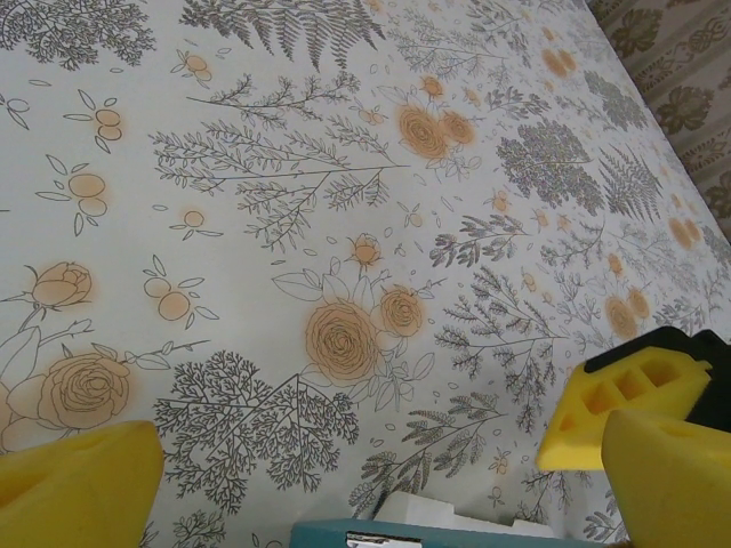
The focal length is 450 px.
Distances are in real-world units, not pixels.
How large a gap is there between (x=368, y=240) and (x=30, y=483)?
0.633ft

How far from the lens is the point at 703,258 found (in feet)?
1.657

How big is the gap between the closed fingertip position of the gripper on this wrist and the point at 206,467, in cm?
10.2

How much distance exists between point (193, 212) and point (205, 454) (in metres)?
0.103

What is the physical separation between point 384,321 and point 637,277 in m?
0.292

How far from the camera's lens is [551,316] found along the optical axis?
1.019 feet

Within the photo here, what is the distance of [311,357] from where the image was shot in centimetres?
20.4

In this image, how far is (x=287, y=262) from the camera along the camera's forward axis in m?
0.217

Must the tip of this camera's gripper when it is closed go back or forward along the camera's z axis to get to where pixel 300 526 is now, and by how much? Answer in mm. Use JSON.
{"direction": "forward", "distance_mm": 76}

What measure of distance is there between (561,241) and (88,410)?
0.333 meters

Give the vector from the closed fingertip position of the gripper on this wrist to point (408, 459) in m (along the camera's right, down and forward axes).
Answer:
(0.017, 0.053, 0.116)

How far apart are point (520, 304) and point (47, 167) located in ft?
0.878

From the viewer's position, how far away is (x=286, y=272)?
214 mm

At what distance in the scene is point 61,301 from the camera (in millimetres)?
161

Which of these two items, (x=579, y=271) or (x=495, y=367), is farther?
(x=579, y=271)

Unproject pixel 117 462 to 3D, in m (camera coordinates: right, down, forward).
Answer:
(-0.046, 0.034, 0.081)

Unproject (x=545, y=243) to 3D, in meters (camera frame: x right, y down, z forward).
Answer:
(0.136, -0.024, 0.343)

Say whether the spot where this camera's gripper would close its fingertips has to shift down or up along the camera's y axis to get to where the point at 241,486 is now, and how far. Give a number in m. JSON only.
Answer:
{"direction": "down", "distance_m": 0.046}

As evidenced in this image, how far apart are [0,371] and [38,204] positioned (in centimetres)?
6.4

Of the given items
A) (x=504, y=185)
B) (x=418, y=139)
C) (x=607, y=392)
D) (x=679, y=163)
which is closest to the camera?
(x=607, y=392)

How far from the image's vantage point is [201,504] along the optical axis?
0.159 m

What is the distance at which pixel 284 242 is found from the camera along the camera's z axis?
0.220 meters

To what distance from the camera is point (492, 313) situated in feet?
0.918

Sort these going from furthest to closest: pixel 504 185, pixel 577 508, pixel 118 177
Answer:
1. pixel 504 185
2. pixel 577 508
3. pixel 118 177

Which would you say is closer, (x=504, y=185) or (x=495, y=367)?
(x=495, y=367)

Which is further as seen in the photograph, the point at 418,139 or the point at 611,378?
the point at 418,139

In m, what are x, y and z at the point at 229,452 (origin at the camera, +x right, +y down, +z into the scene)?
(-0.054, 0.069, 0.170)
